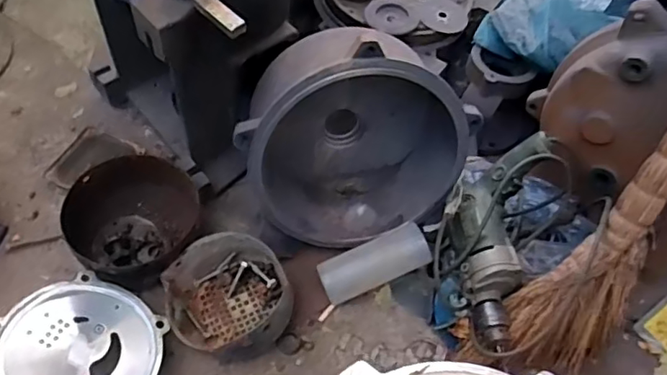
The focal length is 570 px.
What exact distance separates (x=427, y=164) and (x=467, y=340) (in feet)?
0.893

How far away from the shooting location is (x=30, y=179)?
3.189 ft

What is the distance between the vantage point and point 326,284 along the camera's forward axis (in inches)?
32.31

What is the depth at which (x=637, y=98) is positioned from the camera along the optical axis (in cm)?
74.6

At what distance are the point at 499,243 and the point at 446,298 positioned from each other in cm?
11.7

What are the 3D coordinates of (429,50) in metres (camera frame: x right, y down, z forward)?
(0.171, -0.244, 1.015)

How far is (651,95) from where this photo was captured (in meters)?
0.730

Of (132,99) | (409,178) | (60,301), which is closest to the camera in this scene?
(60,301)

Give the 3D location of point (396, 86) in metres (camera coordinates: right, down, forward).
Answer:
(0.102, -0.164, 0.925)

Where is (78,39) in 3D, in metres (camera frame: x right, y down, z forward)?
(-0.522, -0.303, 1.169)

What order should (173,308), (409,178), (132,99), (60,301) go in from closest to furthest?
1. (60,301)
2. (173,308)
3. (409,178)
4. (132,99)

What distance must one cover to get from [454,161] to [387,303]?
9.71 inches

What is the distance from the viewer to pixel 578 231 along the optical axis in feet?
2.910

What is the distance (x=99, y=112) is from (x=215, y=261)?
0.410 metres

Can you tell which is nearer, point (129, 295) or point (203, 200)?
point (129, 295)

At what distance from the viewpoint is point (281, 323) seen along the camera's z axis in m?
0.777

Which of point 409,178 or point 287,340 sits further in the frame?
point 409,178

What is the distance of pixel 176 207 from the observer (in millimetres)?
948

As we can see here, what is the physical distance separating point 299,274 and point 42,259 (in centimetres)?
39.3

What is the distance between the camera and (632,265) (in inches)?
28.92

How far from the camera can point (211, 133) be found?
0.907 metres

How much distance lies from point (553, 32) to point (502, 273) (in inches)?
17.35

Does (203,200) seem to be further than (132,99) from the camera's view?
No
